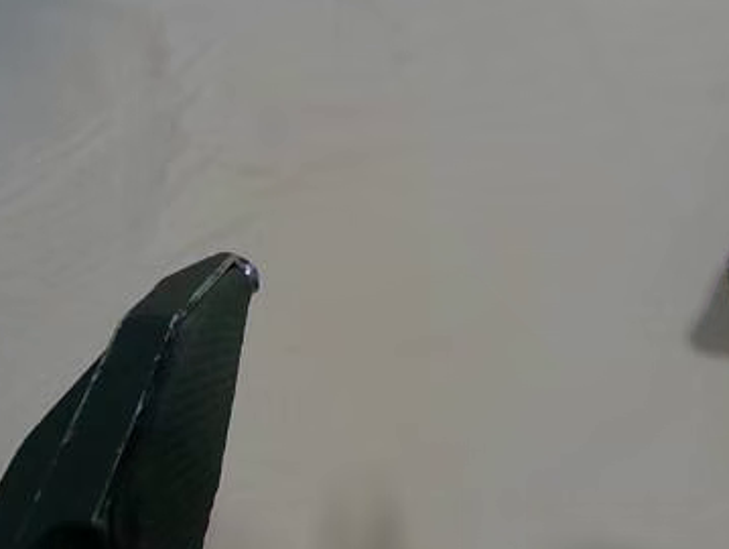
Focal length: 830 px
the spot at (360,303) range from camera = 15.9 inches
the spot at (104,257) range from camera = 17.7 inches
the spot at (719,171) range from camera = 16.3 inches
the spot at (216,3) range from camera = 21.2 inches
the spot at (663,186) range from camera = 16.3 inches
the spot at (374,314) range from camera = 15.7 inches
